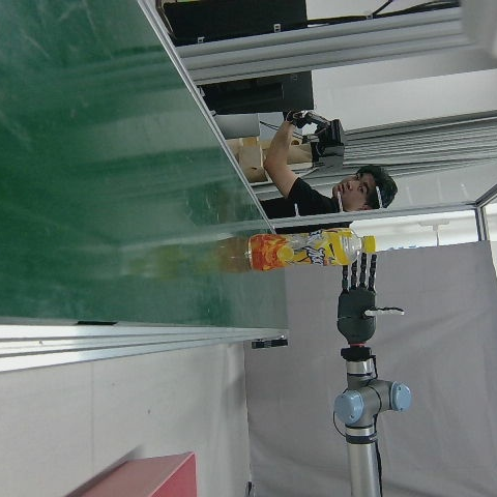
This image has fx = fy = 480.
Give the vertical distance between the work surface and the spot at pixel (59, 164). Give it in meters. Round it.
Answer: roughly 0.00m
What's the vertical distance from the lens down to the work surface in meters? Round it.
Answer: roughly 0.12m
